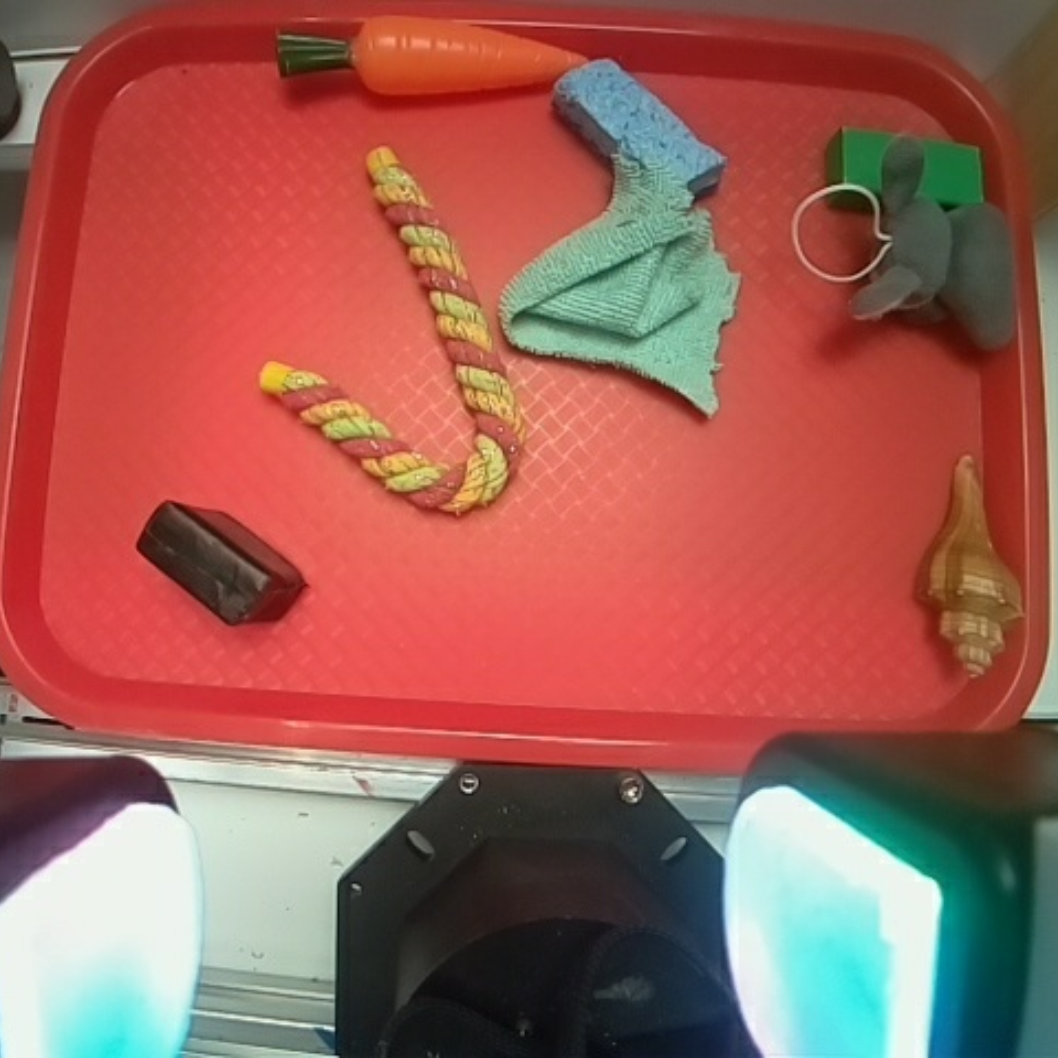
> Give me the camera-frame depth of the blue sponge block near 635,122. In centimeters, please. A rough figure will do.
31 cm.
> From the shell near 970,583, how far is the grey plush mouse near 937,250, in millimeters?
138 mm.
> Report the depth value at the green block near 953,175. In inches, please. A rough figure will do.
12 in.
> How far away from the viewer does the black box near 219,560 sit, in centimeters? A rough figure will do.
28 cm.
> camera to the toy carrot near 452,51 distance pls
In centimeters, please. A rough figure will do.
32 cm.
